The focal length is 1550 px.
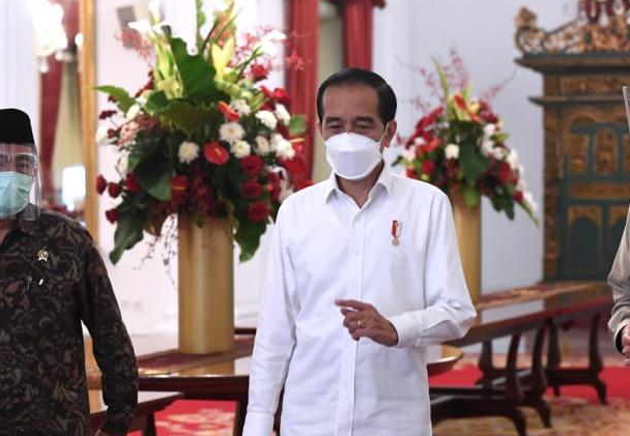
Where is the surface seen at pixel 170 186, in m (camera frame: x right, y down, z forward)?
(-0.52, -0.11, 5.60)

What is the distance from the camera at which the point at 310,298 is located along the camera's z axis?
10.4 feet

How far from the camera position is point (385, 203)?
3182 millimetres

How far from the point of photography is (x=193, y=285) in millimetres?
5778

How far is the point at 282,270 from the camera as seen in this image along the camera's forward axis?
10.5ft

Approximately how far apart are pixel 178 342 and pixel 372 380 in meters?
2.91

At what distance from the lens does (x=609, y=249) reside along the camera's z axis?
14.3 m

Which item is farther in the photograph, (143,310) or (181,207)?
(143,310)

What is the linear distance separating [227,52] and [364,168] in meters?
2.68

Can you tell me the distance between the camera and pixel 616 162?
14.4 m

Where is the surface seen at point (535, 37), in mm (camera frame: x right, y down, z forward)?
(2040, -1670, 14368)

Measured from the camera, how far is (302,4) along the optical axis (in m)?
13.1

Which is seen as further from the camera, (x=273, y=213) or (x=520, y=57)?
(x=520, y=57)

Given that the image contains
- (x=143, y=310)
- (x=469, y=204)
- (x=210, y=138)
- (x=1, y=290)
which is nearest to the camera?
(x=1, y=290)

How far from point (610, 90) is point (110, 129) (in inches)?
361

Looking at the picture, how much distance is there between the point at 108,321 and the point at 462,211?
16.5 feet

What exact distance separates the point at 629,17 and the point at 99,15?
4.47m

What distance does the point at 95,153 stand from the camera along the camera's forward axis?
12.6 metres

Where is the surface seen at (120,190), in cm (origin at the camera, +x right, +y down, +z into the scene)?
(-71, -10, 571)

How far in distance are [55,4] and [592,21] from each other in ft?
17.1

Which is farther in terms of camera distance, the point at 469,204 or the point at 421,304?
the point at 469,204

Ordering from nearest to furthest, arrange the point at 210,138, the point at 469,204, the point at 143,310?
the point at 210,138
the point at 469,204
the point at 143,310

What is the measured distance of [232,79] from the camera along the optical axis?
18.9ft
